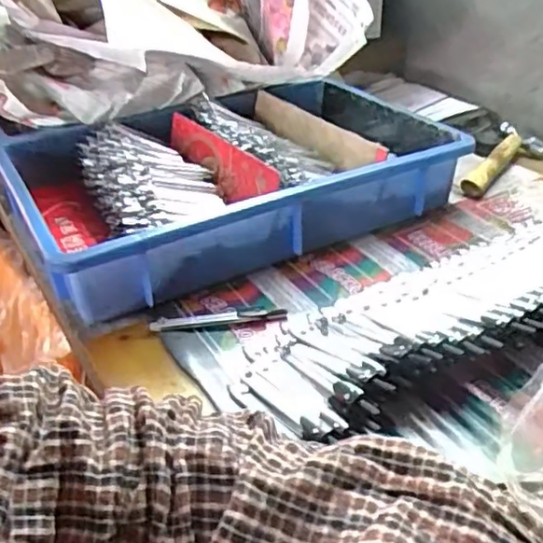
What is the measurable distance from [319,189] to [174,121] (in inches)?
9.36

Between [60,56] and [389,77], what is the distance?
1.505ft

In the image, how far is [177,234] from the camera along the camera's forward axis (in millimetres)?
516

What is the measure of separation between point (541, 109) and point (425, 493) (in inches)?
27.20

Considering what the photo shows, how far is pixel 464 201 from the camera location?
685 mm

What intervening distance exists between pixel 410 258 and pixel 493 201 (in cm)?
14.3

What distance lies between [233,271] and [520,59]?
470 mm

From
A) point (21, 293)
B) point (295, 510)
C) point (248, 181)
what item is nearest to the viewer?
point (295, 510)

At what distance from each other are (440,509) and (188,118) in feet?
1.927

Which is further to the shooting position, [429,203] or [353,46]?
[353,46]

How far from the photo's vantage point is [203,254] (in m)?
0.549

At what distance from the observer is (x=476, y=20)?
0.841 metres

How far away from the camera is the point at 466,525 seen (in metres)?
0.233

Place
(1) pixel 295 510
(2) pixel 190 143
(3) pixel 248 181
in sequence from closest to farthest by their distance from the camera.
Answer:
(1) pixel 295 510 → (3) pixel 248 181 → (2) pixel 190 143

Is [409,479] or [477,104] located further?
[477,104]

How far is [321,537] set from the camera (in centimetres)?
24.4

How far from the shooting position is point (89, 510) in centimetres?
25.0

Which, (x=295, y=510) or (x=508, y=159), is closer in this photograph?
(x=295, y=510)

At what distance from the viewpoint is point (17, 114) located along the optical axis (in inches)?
28.45

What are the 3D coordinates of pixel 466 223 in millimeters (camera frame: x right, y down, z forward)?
(204, -50, 662)

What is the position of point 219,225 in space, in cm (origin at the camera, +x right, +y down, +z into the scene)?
(-4.4, -3.9, 53.6)

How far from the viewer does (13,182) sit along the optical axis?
61.6cm

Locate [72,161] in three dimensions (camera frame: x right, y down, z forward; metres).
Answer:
(-0.218, -0.120, 0.691)
